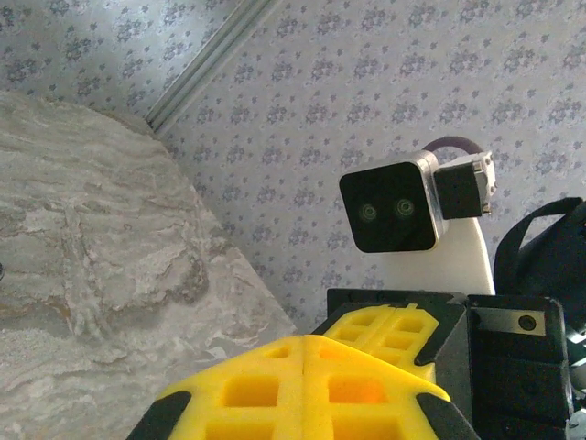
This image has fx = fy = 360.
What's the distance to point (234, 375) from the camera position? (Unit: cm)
7.1
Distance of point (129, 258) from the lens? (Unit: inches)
20.2
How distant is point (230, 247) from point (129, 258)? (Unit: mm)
245
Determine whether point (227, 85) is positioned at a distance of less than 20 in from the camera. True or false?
false
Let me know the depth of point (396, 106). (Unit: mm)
657
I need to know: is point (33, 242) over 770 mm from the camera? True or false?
false
